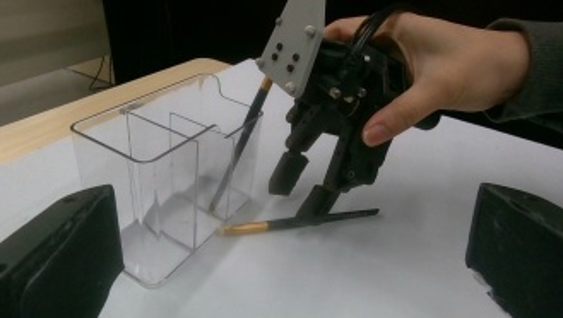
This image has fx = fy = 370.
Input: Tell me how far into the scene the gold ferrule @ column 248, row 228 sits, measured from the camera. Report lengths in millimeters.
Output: The distance between the lens and the gold ferrule @ column 248, row 228 is 290 millimeters.
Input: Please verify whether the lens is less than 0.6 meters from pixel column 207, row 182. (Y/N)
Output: Y
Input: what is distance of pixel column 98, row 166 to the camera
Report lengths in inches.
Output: Seen from the camera, pixel column 98, row 166 lies at a depth of 7.8 inches.
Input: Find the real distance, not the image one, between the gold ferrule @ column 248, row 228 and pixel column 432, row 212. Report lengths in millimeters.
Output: Pixel column 432, row 212 lies at a distance from the gold ferrule @ column 248, row 228 of about 178 millimeters.
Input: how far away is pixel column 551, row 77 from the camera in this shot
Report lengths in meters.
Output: The camera is separated from pixel column 551, row 77 by 0.257 meters.
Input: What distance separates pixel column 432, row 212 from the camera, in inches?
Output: From where the picture was taken, pixel column 432, row 212 is about 14.0 inches away.
